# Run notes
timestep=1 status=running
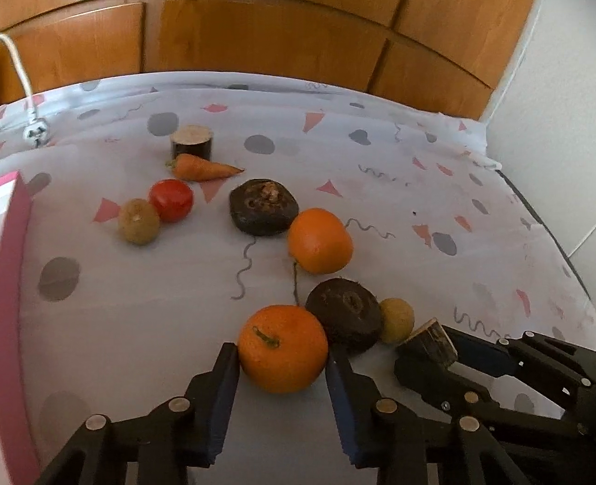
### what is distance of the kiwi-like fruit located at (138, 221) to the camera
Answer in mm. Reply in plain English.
It's roughly 147 millimetres from the lens.

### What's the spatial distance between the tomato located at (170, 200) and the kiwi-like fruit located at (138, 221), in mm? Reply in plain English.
approx 26 millimetres

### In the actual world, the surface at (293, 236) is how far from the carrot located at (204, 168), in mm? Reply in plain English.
Somewhere around 98 millimetres.

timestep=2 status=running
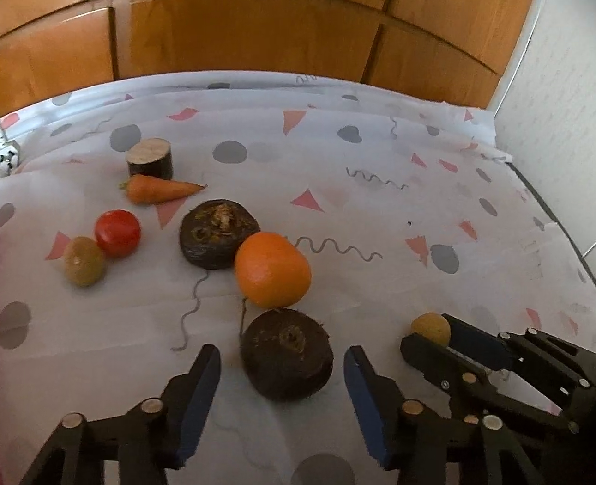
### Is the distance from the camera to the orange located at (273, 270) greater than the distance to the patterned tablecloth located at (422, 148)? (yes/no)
no

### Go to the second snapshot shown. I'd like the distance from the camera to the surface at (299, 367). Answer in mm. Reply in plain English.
Somewhere near 110 millimetres.

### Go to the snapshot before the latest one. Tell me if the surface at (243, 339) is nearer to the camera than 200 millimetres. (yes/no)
yes

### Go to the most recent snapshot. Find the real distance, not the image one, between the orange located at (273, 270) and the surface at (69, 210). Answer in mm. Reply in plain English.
Close to 165 millimetres.

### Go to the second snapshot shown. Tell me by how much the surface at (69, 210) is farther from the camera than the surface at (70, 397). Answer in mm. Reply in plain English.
Roughly 73 millimetres farther from the camera.

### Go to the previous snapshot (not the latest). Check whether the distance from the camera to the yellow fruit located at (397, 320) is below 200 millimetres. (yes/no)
yes

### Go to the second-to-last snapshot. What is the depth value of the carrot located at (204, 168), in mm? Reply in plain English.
Depth: 209 millimetres.

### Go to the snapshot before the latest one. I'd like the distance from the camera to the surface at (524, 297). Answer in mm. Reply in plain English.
It's 236 millimetres away.

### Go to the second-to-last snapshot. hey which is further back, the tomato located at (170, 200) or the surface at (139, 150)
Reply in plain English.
The surface at (139, 150).

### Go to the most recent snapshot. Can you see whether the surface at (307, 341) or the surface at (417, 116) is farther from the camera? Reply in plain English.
The surface at (417, 116).

